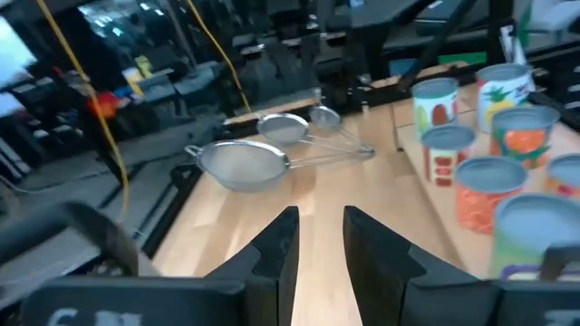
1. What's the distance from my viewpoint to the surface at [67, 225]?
about 20.4 cm
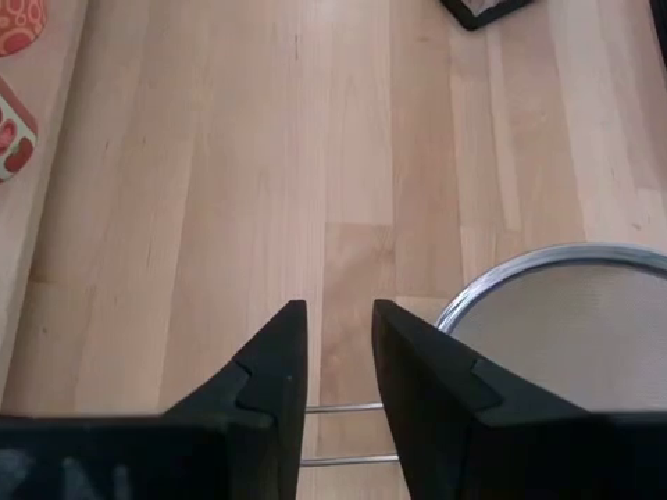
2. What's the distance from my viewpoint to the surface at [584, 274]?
about 24.6 cm
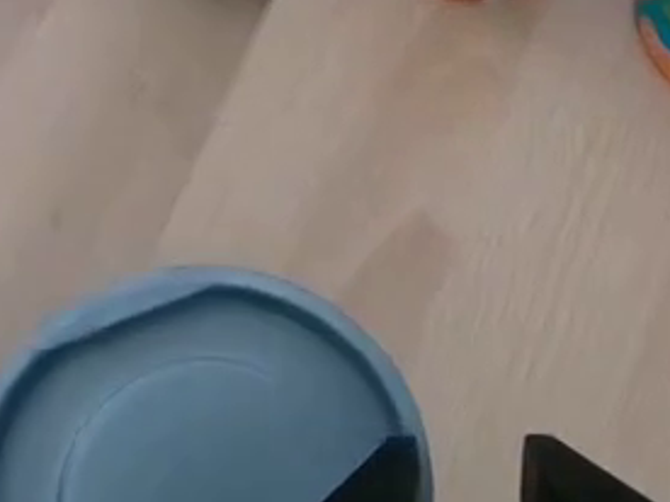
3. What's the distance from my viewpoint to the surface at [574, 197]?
about 22.1 cm
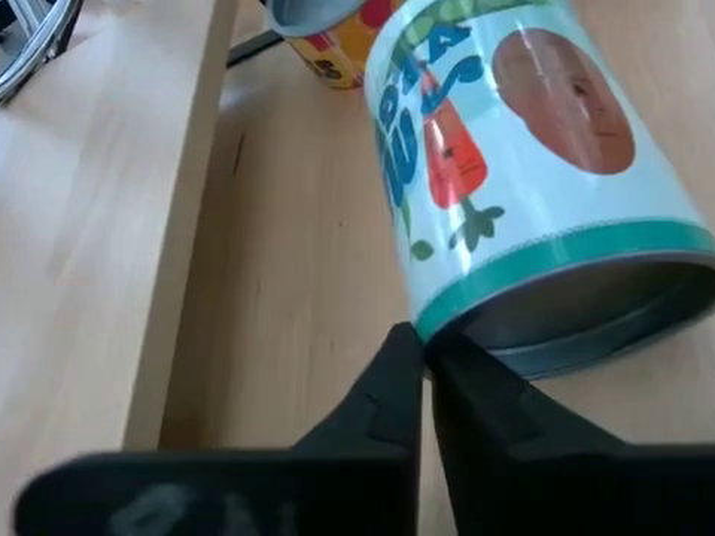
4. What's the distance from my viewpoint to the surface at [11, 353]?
about 19.1 cm
